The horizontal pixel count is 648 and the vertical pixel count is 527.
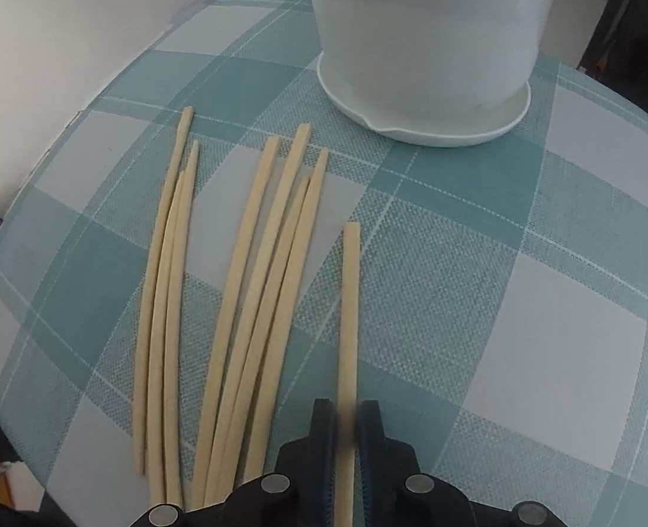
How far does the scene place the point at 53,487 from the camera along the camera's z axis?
0.12 m

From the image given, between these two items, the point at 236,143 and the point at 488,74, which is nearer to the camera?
the point at 488,74

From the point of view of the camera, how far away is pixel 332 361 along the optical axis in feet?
0.43

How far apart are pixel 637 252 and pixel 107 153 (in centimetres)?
30.2

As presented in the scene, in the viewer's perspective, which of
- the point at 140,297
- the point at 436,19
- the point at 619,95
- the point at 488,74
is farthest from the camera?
the point at 619,95

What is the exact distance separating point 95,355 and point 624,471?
23.9 centimetres

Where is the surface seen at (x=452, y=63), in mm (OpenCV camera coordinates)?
(46, -78, 118)

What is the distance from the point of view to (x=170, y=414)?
0.410 ft

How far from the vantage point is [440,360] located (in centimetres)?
12.5

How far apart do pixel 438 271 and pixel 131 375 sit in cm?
13.6

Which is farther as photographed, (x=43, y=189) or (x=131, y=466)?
(x=43, y=189)

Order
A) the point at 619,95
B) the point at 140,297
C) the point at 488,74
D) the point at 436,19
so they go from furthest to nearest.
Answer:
the point at 619,95, the point at 140,297, the point at 488,74, the point at 436,19

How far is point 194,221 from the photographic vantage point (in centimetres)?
16.4

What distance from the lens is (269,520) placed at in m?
0.06

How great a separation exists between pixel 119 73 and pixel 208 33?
78mm

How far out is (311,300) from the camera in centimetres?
14.1

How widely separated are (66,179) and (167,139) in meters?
0.08

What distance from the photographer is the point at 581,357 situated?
0.384 feet

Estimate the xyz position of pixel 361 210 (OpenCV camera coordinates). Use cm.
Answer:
(1.6, -2.3, 15.5)

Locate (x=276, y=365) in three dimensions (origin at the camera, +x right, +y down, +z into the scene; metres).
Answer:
(-0.018, 0.037, 0.130)

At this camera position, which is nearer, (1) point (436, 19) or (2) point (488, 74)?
(1) point (436, 19)

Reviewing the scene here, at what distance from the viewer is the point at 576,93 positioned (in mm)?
180

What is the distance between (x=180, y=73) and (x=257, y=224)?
0.15 meters
